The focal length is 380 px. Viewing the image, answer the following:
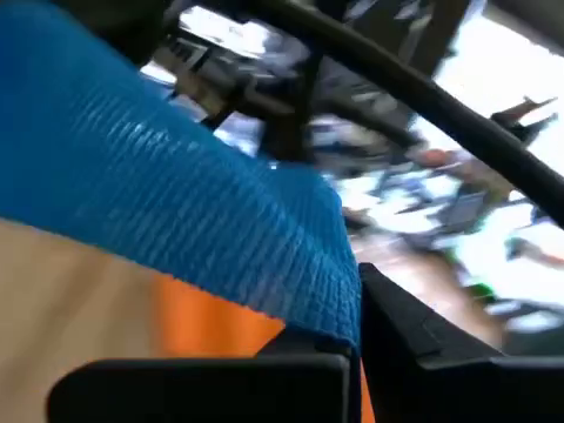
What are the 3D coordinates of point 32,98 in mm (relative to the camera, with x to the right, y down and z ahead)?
(-55, -25, 89)

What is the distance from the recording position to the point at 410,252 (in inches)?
29.49

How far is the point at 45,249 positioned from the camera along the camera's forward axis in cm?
40.6

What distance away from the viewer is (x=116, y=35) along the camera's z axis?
0.199 m

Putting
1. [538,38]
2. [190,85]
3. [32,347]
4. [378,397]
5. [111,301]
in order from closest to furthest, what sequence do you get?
[378,397], [190,85], [32,347], [111,301], [538,38]

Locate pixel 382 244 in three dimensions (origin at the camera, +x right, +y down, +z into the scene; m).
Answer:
(0.198, 0.066, 0.729)

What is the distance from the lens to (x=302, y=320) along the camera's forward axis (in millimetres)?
70

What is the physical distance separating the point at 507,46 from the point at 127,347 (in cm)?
393.6

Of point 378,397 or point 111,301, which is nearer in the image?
point 378,397

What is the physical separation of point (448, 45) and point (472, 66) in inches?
17.17

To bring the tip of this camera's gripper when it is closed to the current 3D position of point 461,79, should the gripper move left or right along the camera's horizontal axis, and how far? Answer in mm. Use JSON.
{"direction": "right", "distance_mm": 1628}

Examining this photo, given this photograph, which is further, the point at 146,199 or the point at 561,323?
the point at 561,323

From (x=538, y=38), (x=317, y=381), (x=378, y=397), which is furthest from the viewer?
(x=538, y=38)

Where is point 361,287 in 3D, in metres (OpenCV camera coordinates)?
(0.019, 0.018, 0.087)

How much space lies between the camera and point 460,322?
0.552 m

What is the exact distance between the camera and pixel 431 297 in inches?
23.53

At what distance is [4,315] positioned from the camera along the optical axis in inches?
12.58

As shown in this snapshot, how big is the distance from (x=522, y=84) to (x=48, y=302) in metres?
4.071

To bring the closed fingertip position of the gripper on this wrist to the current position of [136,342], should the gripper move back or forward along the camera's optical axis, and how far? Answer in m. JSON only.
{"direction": "forward", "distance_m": 0.228}

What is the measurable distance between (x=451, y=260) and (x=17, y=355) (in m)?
0.748

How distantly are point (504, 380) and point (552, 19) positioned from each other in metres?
4.267

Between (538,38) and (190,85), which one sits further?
(538,38)

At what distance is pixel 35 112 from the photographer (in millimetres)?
88

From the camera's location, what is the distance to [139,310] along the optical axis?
1.214 ft

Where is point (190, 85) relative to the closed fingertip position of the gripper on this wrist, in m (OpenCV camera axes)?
(-0.076, -0.095, 0.129)

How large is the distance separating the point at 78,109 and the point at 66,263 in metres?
0.361

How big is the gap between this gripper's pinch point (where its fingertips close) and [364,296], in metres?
0.022
